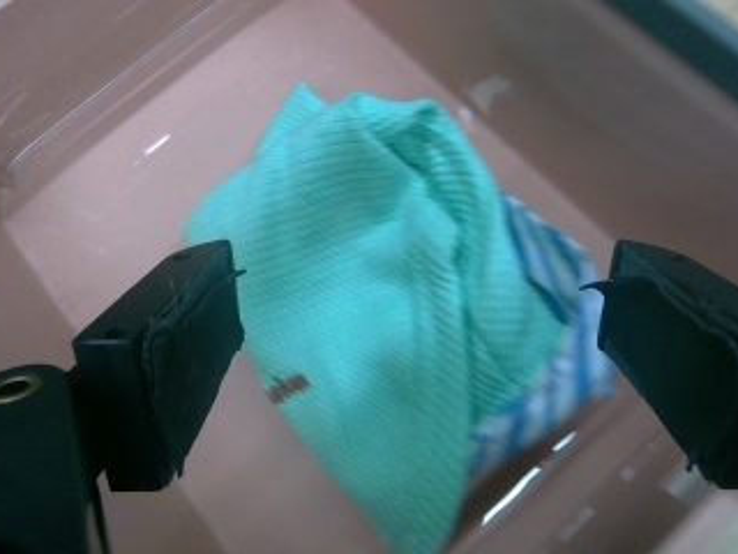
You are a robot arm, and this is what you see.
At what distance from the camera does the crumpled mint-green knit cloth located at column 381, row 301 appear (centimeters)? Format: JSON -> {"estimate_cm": 15.2}
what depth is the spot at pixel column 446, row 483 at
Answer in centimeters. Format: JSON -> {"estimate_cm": 12.9}
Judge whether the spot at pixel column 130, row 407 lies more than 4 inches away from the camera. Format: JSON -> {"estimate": false}
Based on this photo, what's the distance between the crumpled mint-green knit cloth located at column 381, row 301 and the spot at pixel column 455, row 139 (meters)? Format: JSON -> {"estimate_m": 0.052}
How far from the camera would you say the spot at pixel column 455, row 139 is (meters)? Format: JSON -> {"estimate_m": 0.144}
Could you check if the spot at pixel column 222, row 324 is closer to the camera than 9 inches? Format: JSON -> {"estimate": true}
